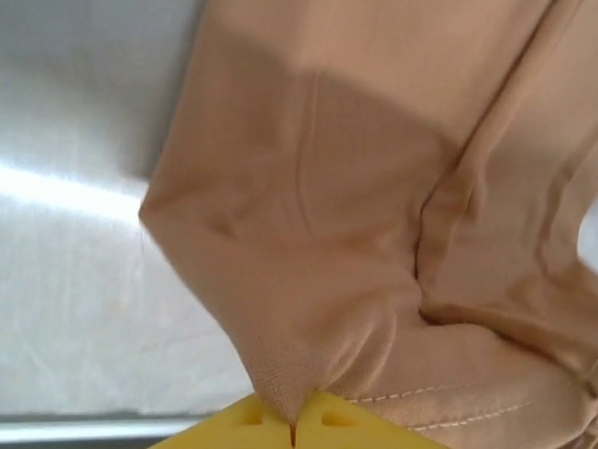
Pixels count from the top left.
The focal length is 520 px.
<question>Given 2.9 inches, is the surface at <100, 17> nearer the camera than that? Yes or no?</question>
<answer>no</answer>
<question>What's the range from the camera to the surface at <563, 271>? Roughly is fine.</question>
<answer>It's roughly 24 centimeters from the lens.</answer>
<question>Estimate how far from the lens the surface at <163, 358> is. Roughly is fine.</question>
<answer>About 18 centimeters.</answer>
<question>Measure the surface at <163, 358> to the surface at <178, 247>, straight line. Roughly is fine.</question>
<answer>I get 6 centimeters.</answer>
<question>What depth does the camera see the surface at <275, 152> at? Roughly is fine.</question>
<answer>Roughly 15 centimeters.</answer>
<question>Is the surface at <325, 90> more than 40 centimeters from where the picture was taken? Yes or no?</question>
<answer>no</answer>
